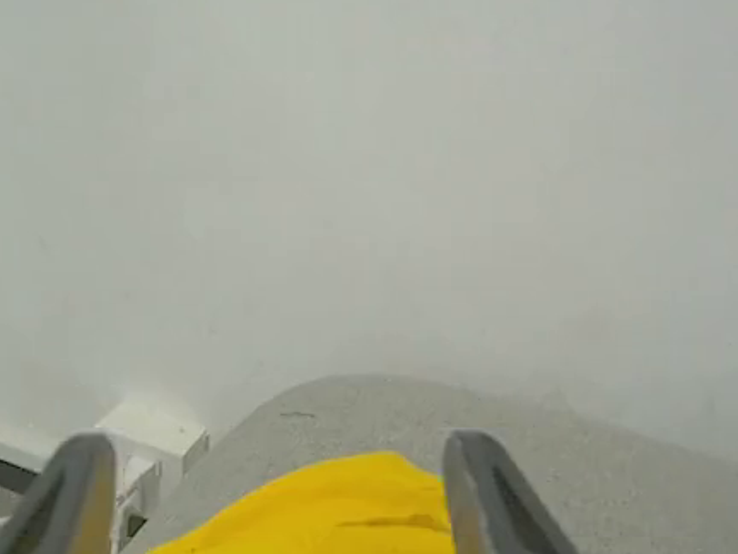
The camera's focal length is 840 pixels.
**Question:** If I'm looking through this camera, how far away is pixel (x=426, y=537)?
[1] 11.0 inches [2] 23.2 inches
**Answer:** 1

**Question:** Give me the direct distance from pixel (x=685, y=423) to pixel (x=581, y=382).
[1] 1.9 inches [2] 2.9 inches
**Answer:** 2

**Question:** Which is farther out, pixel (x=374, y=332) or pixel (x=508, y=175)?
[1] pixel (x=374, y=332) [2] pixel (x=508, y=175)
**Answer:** 1

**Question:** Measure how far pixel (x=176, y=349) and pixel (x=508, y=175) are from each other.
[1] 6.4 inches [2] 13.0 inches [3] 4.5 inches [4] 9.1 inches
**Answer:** 2

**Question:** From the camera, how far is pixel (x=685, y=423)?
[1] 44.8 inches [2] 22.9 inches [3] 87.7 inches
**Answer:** 2

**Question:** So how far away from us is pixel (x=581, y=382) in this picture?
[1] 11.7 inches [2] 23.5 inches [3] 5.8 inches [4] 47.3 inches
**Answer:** 2

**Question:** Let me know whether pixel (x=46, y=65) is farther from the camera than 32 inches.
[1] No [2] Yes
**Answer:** 1

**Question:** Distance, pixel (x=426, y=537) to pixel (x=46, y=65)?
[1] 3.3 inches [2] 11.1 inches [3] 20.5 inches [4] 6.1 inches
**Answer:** 3

